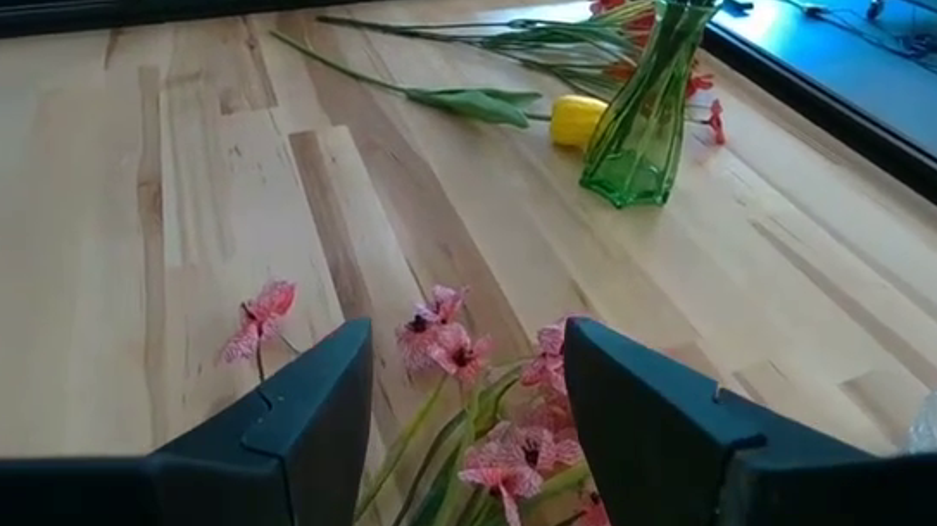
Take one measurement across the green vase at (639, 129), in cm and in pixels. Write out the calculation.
True size ≈ 12.5 cm
Endpoints: (620, 208), (671, 2)
Apparent size = √((671 - 620)² + (208 - 2)²) = 212 px
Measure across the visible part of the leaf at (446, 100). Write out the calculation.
True size ≈ 9.4 cm
Endpoints: (405, 95), (522, 110)
Apparent size = √((522 - 405)² + (110 - 95)²) = 118 px
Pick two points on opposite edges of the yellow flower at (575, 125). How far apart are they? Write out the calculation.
True size ≈ 3.5 cm
Endpoints: (572, 145), (581, 96)
Apparent size = √((581 - 572)² + (145 - 96)²) = 50 px
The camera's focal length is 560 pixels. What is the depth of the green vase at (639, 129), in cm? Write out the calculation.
Distance from the camera = focal length · true size / apparent size = 560 · 12.5 / 212 = 33.0 cm
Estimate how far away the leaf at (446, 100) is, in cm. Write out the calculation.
Distance from the camera = focal length · true size / apparent size = 560 · 9.4 / 118 = 44.6 cm
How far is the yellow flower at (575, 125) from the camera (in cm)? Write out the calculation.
Distance from the camera = focal length · true size / apparent size = 560 · 3.5 / 50 = 39.2 cm
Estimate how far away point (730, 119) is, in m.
0.452
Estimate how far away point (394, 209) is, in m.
0.358
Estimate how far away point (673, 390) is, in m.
0.074
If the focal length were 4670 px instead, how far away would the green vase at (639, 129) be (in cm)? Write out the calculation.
Distance from the camera = focal length · true size / apparent size = 4670 · 12.5 / 212 = 275.4 cm
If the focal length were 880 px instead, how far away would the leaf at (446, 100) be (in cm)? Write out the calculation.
Distance from the camera = focal length · true size / apparent size = 880 · 9.4 / 118 = 70.1 cm
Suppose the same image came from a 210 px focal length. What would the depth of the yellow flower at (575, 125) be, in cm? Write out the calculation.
Distance from the camera = focal length · true size / apparent size = 210 · 3.5 / 50 = 14.7 cm
